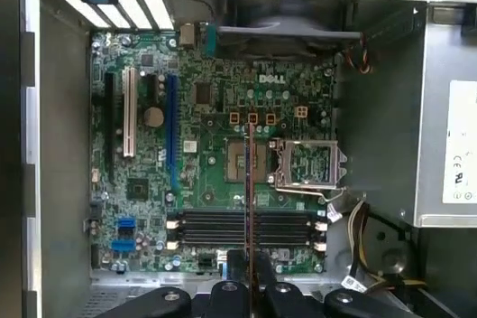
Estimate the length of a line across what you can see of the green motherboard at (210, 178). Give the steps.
Real size ≈ 21.8 cm
Opposite edges: (210, 270), (212, 58)
Size in the image = sqrt((212 - 210)^2 + (270 - 58)^2) = 212 px
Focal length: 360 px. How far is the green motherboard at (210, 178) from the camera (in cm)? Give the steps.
Distance from the camera = focal length * real size / size in the image = 360 * 21.8 / 212 = 37.0 cm
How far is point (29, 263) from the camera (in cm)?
21.3
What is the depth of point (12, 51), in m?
0.200
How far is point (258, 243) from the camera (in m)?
0.369
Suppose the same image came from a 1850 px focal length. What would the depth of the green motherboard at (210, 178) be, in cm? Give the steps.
Distance from the camera = focal length * real size / size in the image = 1850 * 21.8 / 212 = 190.2 cm
